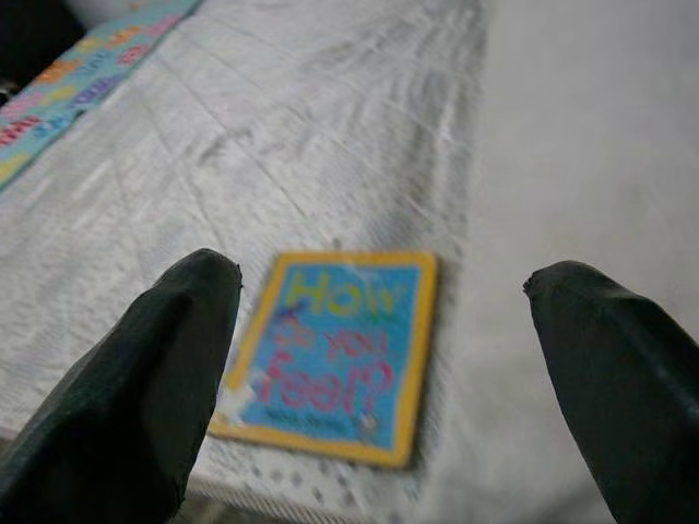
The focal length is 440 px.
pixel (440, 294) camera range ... 39.1 centimeters
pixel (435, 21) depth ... 75.2 centimeters
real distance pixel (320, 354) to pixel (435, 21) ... 63.6 centimeters
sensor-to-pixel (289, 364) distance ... 37.7 centimeters
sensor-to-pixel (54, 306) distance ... 56.6 centimeters
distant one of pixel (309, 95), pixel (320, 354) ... Pixel (309, 95)
